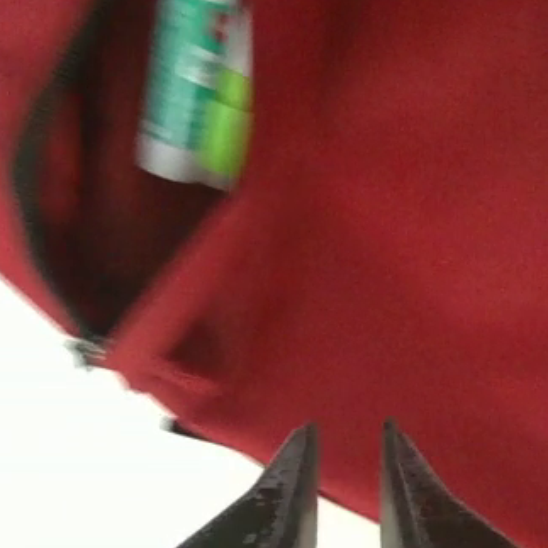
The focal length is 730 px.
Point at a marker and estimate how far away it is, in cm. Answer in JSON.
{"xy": [192, 56], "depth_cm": 22.2}
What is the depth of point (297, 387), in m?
0.259
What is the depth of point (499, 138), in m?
0.212
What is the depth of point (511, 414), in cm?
22.9
